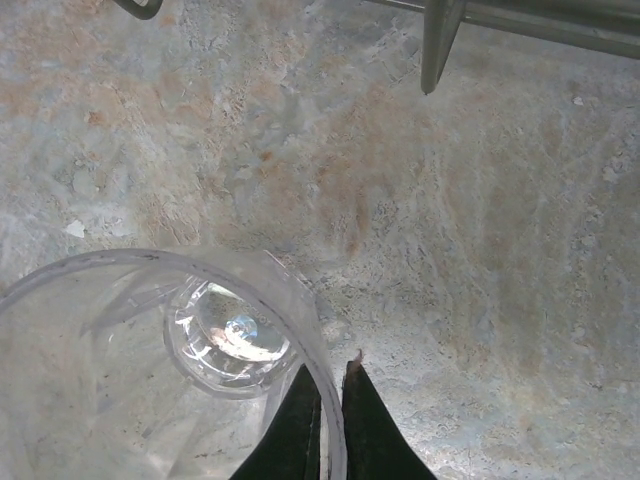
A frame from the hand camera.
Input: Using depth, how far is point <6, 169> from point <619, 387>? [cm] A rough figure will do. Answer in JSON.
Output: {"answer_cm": 30}
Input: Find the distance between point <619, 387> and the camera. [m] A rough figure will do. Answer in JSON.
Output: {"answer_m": 0.14}
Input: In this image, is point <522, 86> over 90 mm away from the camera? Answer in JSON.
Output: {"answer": true}
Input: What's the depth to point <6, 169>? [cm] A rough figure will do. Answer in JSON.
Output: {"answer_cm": 20}
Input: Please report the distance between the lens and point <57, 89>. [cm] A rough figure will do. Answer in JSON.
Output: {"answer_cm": 20}
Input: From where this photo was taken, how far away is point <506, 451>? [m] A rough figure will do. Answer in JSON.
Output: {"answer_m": 0.15}
